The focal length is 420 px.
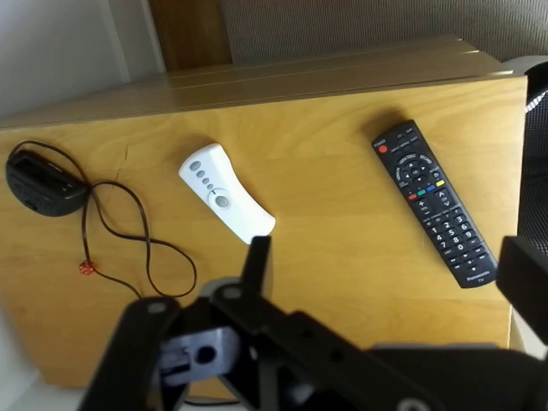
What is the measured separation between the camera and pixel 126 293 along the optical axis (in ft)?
2.189

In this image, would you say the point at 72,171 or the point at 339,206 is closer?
the point at 339,206

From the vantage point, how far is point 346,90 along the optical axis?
461 millimetres

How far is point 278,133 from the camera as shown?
1.578 feet

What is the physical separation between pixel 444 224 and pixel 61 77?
2.940 feet

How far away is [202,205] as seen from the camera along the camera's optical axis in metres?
0.556

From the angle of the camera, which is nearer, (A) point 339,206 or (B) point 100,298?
(A) point 339,206

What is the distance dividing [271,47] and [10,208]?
813 mm

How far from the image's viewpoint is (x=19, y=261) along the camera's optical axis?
698 millimetres

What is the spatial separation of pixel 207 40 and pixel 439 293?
3.380ft

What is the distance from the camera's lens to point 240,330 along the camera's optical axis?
0.345 ft

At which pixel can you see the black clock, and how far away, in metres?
(44, 185), 0.566 metres

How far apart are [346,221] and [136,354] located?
42.9 cm

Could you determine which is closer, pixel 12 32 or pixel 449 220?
pixel 449 220

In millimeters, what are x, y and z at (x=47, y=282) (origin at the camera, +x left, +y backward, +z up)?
(363, -702, -125)

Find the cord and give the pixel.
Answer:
(147, 237)

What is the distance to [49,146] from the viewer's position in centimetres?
58.0

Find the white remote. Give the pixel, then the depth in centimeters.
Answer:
[229,196], 49.8 centimeters

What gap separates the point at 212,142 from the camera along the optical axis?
20.14 inches

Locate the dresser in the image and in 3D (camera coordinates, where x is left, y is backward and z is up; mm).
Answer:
(323, 228), at (-62, -519, -29)

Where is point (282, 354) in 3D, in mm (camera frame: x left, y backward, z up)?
(-2, -88, -31)
